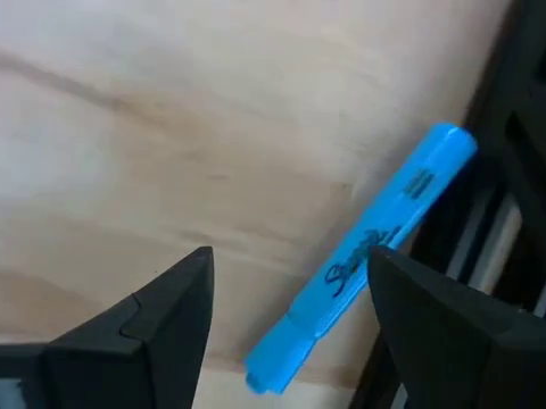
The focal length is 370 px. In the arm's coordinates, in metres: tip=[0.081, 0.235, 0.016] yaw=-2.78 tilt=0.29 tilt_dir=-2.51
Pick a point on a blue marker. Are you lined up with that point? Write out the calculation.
Blue marker: pixel (357, 273)
Going straight down, the gripper lands at: (276, 238)
Gap right in the image ≈ 0.027 m
Gap up in the image ≈ -0.011 m
Image right, in the arm's axes = (cos(yaw), sin(yaw)) = (cos(-2.78), sin(-2.78)) = (-0.935, -0.354)
Image up, in the arm's axes = (-sin(yaw), cos(yaw)) = (0.354, -0.935)
Move = gap right · image right + gap up · image up = 0.027 · (-0.935, -0.354) + (-0.011) · (0.354, -0.935) = (-0.029, 0.001) m
New position = tip + move = (0.081, 0.235) + (-0.029, 0.001) = (0.052, 0.236) m
Length of the move = √((-0.029)² + 0.001²) = 0.029 m
Lined up (within 0.02 m)? 0.029 ≥ 0.02, so no
